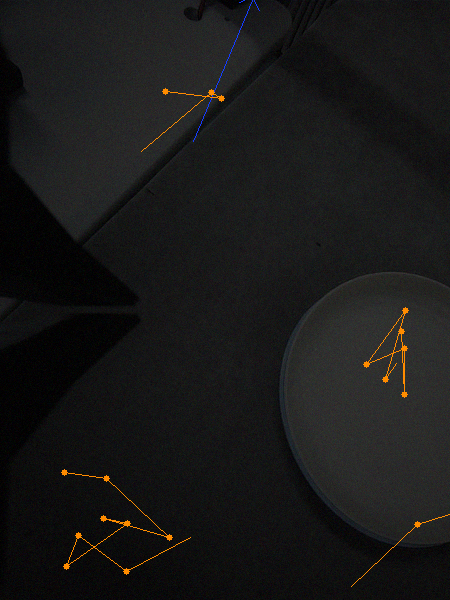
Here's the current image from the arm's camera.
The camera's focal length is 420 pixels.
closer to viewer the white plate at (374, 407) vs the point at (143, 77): The white plate at (374, 407)
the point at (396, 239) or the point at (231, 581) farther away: The point at (396, 239)
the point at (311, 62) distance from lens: 18.3 in
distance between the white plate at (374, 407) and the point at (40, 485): 9.8 in
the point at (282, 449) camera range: 12.5 in
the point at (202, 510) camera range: 11.4 in
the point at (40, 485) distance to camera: 10.7 in
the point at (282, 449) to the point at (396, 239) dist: 9.1 in
